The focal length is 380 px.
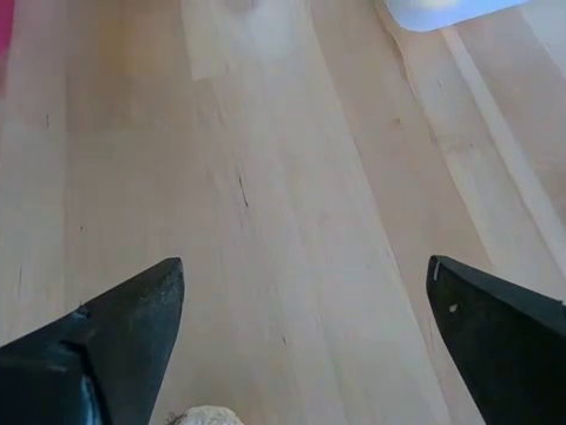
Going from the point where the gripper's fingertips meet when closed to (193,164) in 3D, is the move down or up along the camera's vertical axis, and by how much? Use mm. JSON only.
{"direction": "up", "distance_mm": 48}

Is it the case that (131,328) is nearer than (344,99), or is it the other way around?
(131,328)

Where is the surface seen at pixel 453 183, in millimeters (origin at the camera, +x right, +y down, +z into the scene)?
(99, -17, 227)

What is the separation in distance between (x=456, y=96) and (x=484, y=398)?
0.212 meters

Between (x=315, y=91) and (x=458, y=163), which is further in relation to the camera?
(x=315, y=91)

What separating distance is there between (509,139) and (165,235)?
214 mm

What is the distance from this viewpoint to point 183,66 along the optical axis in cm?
27.4

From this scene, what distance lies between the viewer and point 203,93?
0.263 meters

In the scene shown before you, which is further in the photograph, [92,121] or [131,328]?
[92,121]

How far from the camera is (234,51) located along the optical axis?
27.6 cm

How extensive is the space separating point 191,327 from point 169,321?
4.63 inches

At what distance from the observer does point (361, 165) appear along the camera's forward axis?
23.4 cm

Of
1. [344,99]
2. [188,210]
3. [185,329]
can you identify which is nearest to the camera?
[185,329]

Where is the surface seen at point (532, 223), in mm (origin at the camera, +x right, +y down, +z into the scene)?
(136, 6, 215)

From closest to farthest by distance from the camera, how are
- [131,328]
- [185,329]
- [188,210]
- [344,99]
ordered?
[131,328]
[185,329]
[188,210]
[344,99]

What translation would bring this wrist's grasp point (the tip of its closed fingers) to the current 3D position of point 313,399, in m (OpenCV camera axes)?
(0.009, 0.073, 0.077)

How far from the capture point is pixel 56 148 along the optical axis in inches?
9.98

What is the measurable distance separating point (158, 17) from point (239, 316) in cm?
24.0

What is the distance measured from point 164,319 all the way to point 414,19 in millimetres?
259

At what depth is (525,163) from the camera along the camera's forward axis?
0.750 feet

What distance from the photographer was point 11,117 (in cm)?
26.6

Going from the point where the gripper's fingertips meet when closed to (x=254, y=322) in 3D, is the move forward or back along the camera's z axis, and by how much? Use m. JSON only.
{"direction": "forward", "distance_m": 0.093}

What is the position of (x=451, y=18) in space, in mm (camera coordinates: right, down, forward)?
(114, -132, 265)

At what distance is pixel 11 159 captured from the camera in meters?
0.252

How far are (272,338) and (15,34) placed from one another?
314mm

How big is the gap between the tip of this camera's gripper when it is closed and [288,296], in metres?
0.101

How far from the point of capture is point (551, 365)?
0.067 meters
